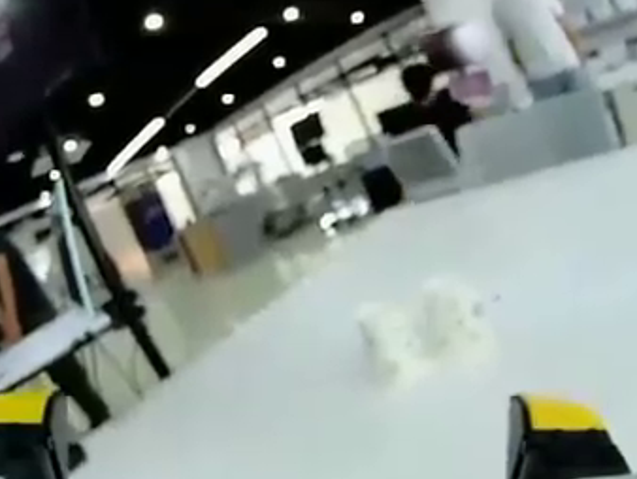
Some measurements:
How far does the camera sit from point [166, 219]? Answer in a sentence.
In camera coordinates, point [166, 219] has a depth of 525 centimetres.
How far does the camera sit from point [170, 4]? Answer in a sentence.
In camera coordinates, point [170, 4] has a depth of 312 centimetres.
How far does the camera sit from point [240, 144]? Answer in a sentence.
In camera coordinates, point [240, 144] has a depth of 536 centimetres.
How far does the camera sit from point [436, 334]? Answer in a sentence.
In camera coordinates, point [436, 334] has a depth of 40 centimetres.
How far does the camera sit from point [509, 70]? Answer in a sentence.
In camera coordinates, point [509, 70] has a depth of 326 centimetres.
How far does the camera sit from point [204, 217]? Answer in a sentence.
In camera coordinates, point [204, 217] has a depth of 535 centimetres.
